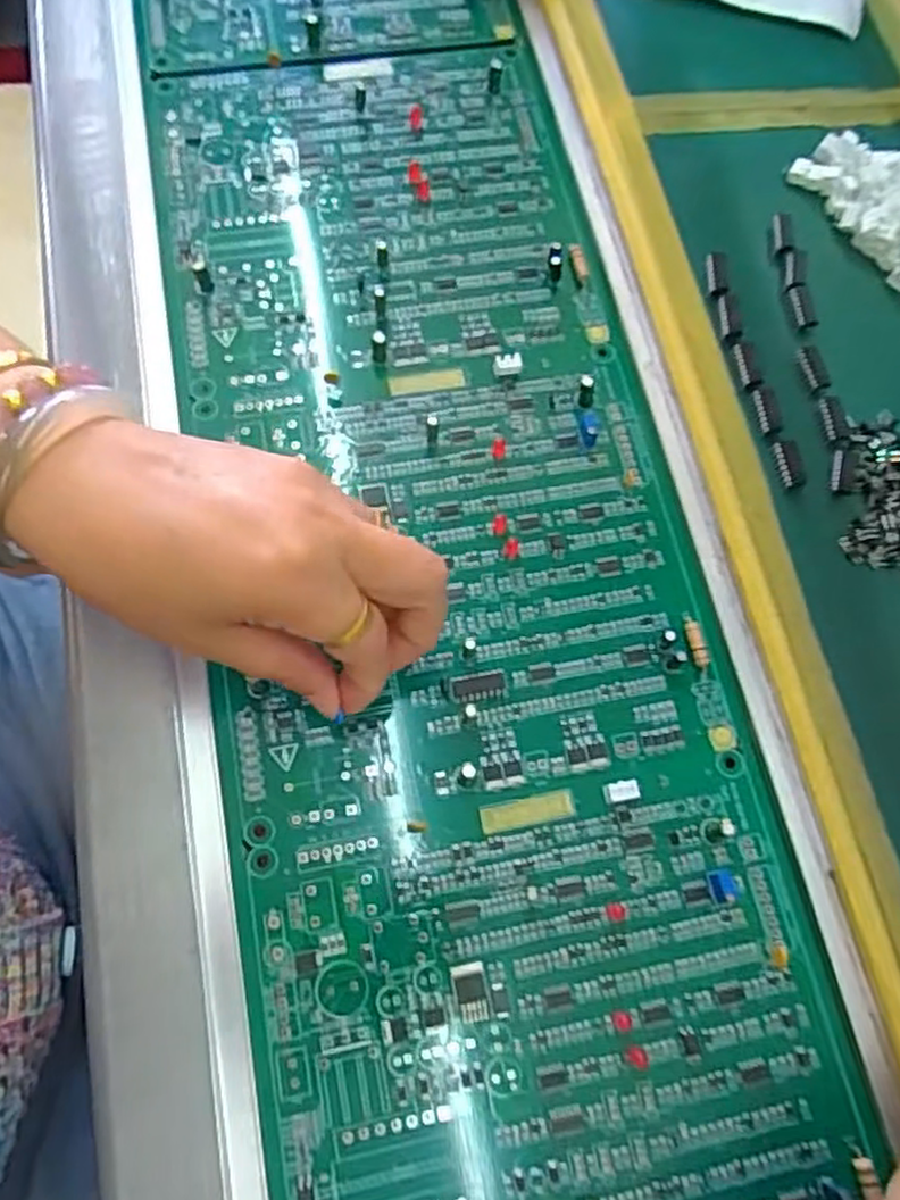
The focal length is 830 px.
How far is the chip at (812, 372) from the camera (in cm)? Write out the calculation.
Opposite edges: (803, 345), (821, 392)
Real size ≈ 2.1 cm
Size in the image = √((821 − 803)² + (392 − 345)²) = 50 px
Distance from the camera = focal length × real size / size in the image = 830 × 2.1 / 50 = 34.9 cm
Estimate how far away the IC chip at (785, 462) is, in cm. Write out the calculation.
Opposite edges: (781, 438), (794, 490)
Real size ≈ 2.1 cm
Size in the image = √((794 − 781)² + (490 − 438)²) = 54 px
Distance from the camera = focal length × real size / size in the image = 830 × 2.1 / 54 = 32.3 cm
